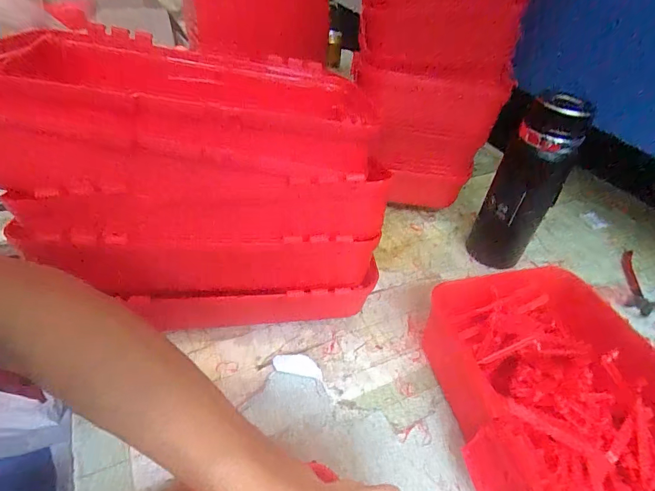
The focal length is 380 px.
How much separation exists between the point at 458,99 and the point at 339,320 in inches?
13.16

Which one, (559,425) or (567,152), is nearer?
(559,425)

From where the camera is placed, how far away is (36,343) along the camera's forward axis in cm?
21.9

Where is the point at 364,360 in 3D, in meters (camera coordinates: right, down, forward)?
(0.042, 0.132, 0.438)

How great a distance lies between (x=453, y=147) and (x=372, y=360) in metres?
0.313

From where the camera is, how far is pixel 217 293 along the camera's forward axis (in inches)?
15.38

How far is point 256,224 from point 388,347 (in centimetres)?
21.9

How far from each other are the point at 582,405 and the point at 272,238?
0.327 meters

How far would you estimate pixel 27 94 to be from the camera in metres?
0.290

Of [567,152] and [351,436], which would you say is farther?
[567,152]

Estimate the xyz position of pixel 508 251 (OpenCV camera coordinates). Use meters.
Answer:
(0.264, 0.008, 0.559)

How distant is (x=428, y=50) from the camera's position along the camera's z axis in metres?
0.543

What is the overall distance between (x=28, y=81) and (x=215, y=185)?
150 millimetres

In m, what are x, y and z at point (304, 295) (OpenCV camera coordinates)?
(-0.025, 0.053, 0.407)

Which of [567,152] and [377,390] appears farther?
[567,152]

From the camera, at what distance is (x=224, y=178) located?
33.6 centimetres

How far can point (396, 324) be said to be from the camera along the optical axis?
1.575 feet

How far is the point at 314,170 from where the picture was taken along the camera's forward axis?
344 millimetres

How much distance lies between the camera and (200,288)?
384 millimetres

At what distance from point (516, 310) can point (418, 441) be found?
0.621 feet

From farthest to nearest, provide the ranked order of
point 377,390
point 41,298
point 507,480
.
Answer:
point 377,390 > point 507,480 > point 41,298

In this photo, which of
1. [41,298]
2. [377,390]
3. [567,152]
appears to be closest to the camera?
[41,298]

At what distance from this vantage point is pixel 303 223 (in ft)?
1.187
